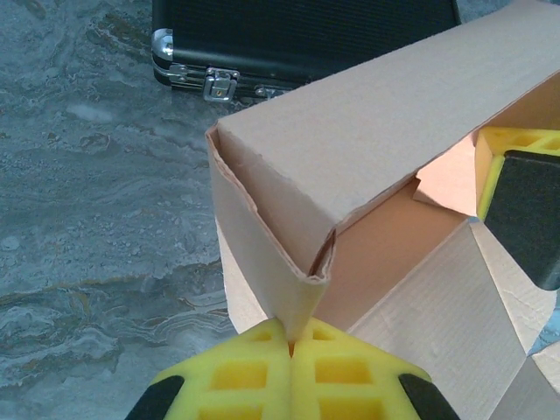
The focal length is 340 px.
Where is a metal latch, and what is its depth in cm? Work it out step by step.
Pixel: (220, 82)
Opposite edges: (204, 83), (235, 87)
Apparent size = √((235 − 204)² + (87 − 83)²) = 31 px
True size ≈ 2.5 cm
Distance from the camera = focal length × true size / apparent size = 340 × 2.5 / 31 = 27.4 cm
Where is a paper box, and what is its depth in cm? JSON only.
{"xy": [331, 234], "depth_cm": 6.2}
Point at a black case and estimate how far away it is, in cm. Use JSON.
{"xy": [234, 48], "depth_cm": 25.9}
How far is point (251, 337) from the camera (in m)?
0.079
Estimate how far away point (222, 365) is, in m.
0.069
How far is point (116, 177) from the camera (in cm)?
27.2
